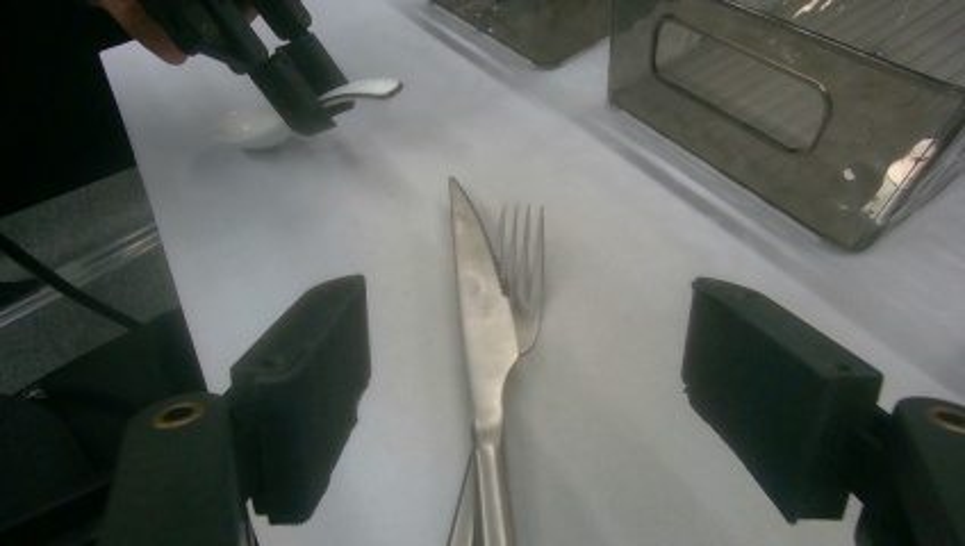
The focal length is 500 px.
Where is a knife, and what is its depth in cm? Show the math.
Location: (490, 346)
Edges: (467, 363), (514, 358)
Span in the image = sqrt((514 - 467)^2 + (363 - 358)^2) = 47 px
Physical span: about 1.7 cm
Distance = focal length * physical span / span in the image = 500 * 1.7 / 47 = 18.1 cm
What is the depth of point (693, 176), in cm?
23.9
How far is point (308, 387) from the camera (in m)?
0.07
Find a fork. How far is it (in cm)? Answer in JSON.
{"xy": [520, 260], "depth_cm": 22.3}
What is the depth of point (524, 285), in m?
0.21
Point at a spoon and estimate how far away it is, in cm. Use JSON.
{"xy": [253, 128], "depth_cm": 29.9}
